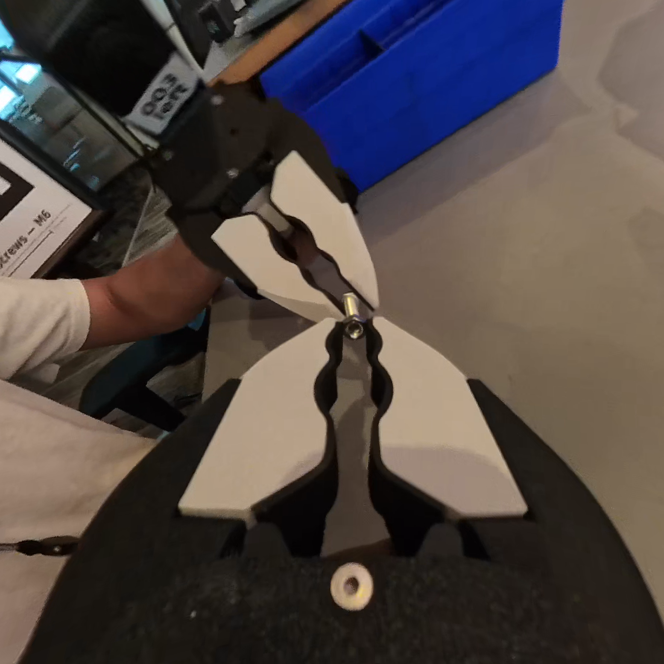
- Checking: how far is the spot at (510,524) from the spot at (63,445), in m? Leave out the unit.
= 0.464
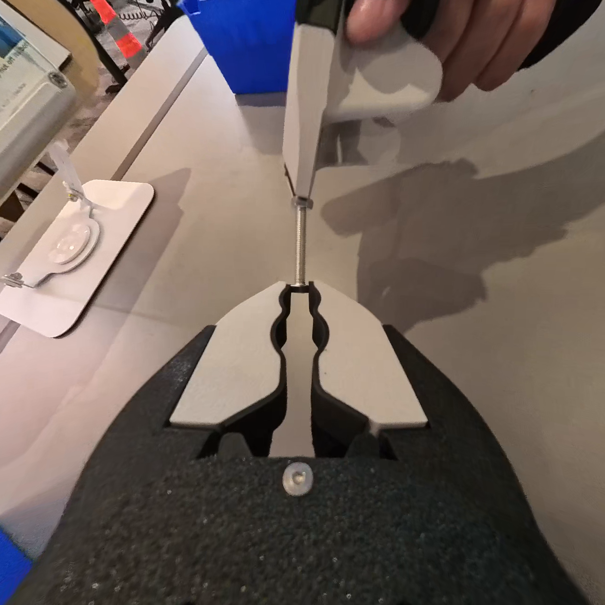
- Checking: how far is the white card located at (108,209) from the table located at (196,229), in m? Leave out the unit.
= 0.161
